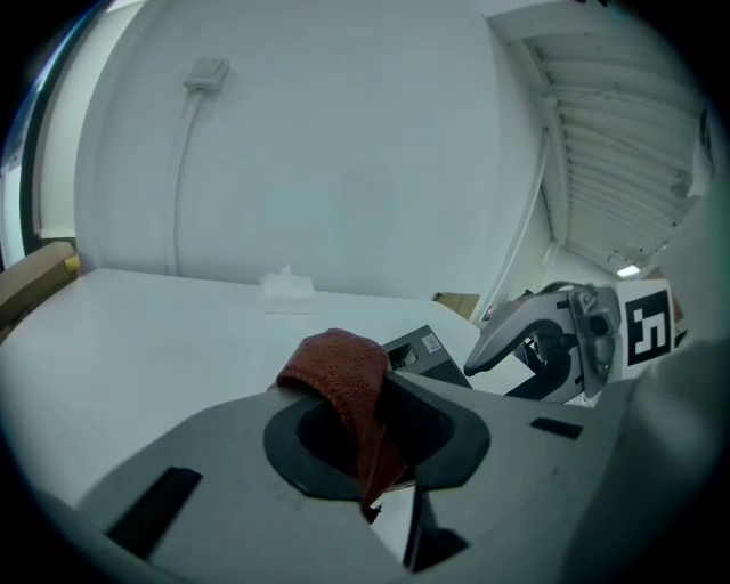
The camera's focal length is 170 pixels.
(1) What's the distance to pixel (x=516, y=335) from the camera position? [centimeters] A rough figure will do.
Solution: Roughly 12cm from the viewpoint.
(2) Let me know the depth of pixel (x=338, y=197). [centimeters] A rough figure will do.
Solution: 43cm.
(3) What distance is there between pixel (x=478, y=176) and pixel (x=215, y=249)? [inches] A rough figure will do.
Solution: Around 41in, point to point.
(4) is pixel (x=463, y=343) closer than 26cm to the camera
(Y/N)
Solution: N
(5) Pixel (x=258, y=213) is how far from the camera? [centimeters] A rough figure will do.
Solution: 36cm.
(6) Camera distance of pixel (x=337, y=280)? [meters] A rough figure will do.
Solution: That's 0.55m.
